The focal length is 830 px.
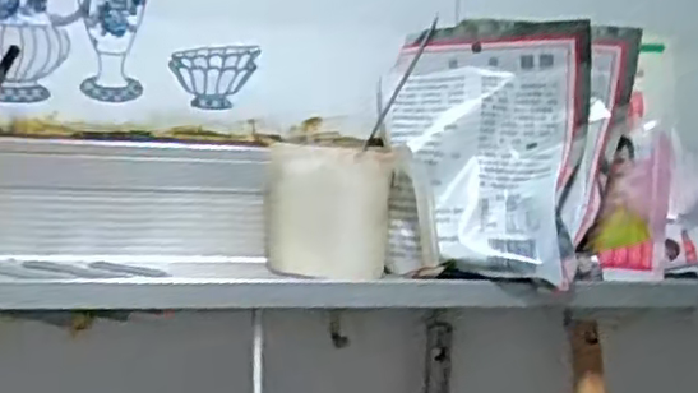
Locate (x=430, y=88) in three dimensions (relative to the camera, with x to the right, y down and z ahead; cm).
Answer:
(6.1, -8.0, 61.8)

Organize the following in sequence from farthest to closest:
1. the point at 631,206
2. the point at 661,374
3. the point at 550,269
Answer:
the point at 661,374, the point at 631,206, the point at 550,269

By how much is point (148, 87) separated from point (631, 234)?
0.380 meters

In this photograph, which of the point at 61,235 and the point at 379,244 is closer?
the point at 379,244

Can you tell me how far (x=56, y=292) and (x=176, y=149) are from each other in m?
0.139

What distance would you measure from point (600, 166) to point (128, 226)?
1.181 ft

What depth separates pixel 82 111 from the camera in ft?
2.070

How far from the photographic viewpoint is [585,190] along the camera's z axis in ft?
1.906

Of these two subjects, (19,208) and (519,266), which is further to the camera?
(19,208)

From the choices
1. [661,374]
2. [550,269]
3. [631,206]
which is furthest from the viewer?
[661,374]

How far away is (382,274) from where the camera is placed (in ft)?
1.960

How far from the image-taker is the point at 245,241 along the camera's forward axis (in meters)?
0.646

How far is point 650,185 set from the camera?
61.7cm

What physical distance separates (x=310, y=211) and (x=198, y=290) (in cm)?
10.9

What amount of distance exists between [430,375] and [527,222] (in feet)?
0.534

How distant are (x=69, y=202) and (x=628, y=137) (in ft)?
1.413

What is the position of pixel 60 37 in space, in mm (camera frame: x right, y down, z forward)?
(-216, -119, 625)

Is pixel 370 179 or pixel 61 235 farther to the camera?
pixel 61 235

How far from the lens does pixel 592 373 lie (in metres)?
0.652

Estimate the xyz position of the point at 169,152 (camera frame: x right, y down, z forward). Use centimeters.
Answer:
(-13.8, -3.4, 64.1)

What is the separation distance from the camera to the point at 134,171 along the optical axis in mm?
645

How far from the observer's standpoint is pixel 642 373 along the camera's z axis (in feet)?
3.224

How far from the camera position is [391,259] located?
593mm
